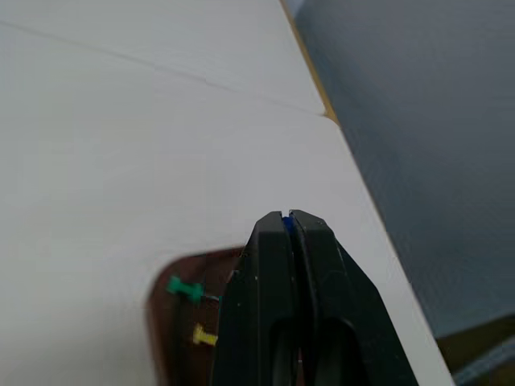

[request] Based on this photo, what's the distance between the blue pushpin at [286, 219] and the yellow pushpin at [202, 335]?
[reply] 8.0 centimeters
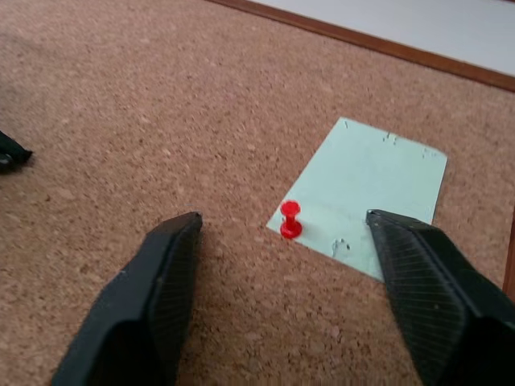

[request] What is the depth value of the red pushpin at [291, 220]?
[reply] 10.2 centimeters
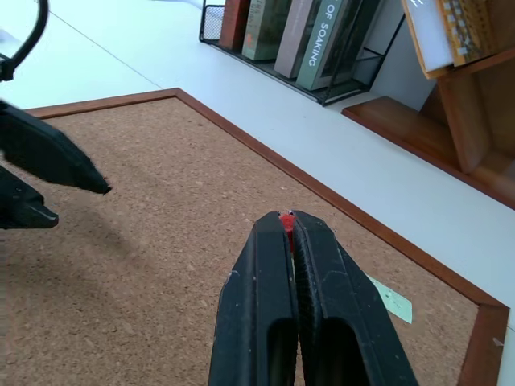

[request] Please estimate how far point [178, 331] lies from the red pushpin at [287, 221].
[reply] 10.8 centimeters
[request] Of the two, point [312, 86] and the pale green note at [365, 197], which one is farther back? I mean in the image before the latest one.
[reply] Point [312, 86]
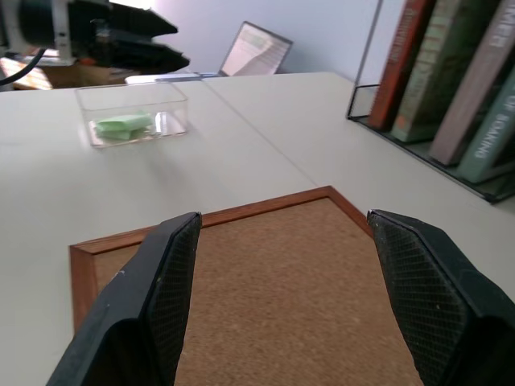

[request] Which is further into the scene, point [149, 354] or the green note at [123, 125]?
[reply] The green note at [123, 125]
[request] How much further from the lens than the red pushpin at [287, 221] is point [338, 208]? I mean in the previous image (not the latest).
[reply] 18.7 centimeters
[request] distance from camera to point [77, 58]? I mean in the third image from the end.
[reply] 18.1 centimeters
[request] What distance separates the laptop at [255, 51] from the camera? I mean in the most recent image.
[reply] 117.7 centimeters
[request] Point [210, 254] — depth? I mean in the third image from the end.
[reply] 10.1 centimeters
